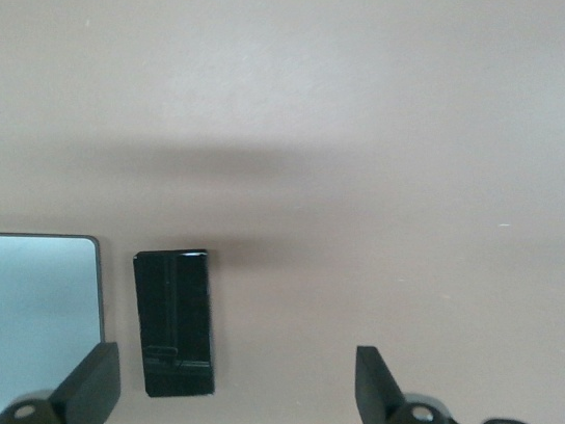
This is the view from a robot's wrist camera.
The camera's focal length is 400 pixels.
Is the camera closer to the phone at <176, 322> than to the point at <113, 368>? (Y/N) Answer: N
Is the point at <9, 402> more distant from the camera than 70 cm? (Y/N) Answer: N
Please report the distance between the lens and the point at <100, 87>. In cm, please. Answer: 35.8 cm
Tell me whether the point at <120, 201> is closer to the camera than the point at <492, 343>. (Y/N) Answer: Y
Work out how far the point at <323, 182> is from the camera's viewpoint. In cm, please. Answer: 39.7 cm
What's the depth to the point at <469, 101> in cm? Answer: 39.4 cm
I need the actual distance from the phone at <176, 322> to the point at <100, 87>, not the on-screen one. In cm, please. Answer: 23.8 cm
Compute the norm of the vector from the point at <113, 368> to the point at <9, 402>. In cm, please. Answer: 37.9 cm
